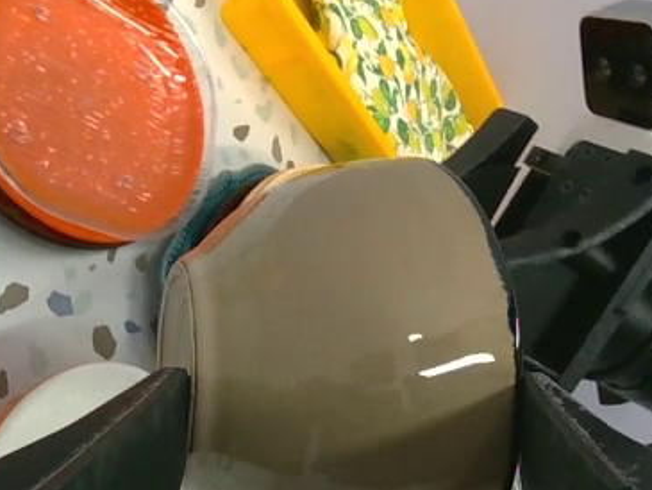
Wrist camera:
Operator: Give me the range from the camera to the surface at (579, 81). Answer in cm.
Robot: 75.5 centimeters
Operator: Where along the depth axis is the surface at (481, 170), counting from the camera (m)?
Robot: 0.269 meters
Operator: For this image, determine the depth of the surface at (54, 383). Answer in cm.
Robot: 32.9 centimeters
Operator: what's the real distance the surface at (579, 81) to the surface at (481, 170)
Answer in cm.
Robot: 55.6 centimeters
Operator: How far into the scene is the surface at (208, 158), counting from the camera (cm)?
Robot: 45.0 centimeters
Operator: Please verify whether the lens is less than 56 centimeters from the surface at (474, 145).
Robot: yes
